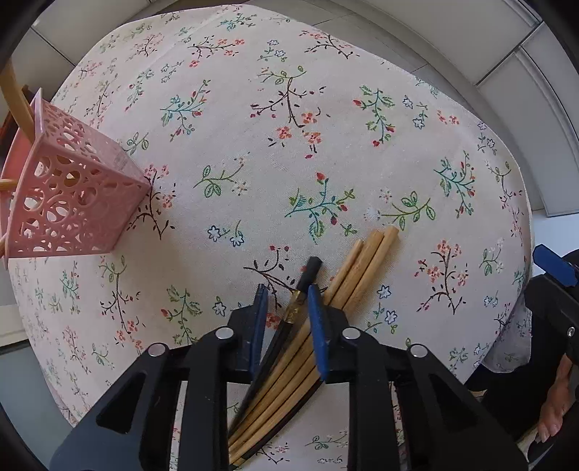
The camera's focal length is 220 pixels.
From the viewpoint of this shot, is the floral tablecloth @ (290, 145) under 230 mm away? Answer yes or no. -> Yes.
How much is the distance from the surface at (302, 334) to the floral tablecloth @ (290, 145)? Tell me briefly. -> Approximately 118 mm.
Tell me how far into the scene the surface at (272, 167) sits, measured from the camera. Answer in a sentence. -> The camera is 134 mm from the surface at (272, 167).
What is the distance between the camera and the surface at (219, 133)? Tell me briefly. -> Close to 136 mm.
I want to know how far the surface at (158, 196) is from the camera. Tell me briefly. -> Looks like 135 mm.
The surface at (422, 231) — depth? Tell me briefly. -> Approximately 130 mm.
